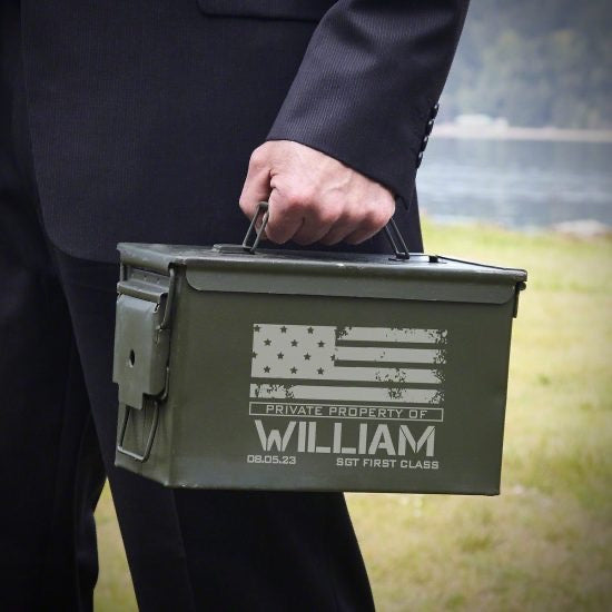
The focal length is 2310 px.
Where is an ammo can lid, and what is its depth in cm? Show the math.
Location: (328, 273)
Endpoints: (121, 259), (522, 286)
Size in the image = sqrt((522 - 121)^2 + (286 - 259)^2) = 402 px
Real size: about 31.9 cm
Depth = focal length * real size / size in the image = 2310 * 31.9 / 402 = 183.3 cm
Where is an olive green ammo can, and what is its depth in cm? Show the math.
Location: (311, 371)
Endpoints: (117, 361), (504, 377)
Size in the image = sqrt((504 - 117)^2 + (377 - 361)^2) = 387 px
Real size: about 30.9 cm
Depth = focal length * real size / size in the image = 2310 * 30.9 / 387 = 184.4 cm
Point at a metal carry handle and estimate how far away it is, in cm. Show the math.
Location: (265, 208)
Endpoints: (249, 226), (405, 242)
Size in the image = sqrt((405 - 249)^2 + (242 - 226)^2) = 157 px
Real size: about 13.9 cm
Depth = focal length * real size / size in the image = 2310 * 13.9 / 157 = 204.5 cm
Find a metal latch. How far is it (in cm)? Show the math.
Location: (141, 348)
Endpoints: (137, 460), (146, 273)
Size in the image = sqrt((146 - 137)^2 + (460 - 273)^2) = 187 px
Real size: about 15.0 cm
Depth = focal length * real size / size in the image = 2310 * 15.0 / 187 = 185.3 cm
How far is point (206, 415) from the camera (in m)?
1.84
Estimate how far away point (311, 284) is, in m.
1.83
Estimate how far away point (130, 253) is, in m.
1.89
